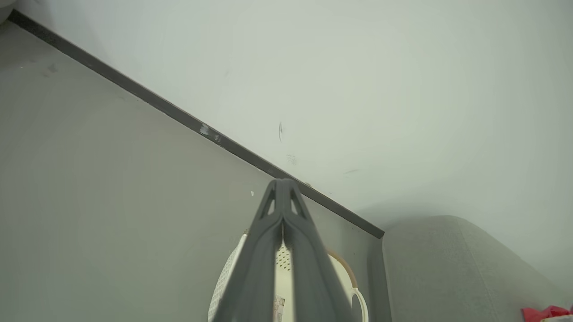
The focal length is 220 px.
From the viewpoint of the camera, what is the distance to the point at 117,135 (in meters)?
0.55

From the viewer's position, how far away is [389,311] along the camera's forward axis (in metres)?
0.54

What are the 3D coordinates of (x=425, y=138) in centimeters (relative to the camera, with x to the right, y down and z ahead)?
(35.7, -4.1, 56.2)

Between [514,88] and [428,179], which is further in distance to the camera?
[428,179]

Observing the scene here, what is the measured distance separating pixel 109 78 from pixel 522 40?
101.1cm

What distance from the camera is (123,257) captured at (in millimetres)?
408

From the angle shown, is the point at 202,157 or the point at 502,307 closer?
the point at 502,307

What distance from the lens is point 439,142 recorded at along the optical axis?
1.839 ft

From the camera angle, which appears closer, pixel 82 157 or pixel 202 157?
pixel 82 157

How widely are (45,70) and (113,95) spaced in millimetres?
170

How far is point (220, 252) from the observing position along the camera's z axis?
1.680ft

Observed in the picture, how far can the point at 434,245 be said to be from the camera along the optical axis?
0.54m

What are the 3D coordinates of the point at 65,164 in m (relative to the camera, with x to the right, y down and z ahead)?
(-0.473, 0.020, 0.446)

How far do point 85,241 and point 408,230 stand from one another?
75.9cm

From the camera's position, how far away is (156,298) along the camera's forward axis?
39.8 cm

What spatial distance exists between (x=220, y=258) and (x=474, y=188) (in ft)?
2.38

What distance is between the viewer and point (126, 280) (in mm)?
389

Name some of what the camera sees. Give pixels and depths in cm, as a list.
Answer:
- basket (344, 268): 49.0 cm
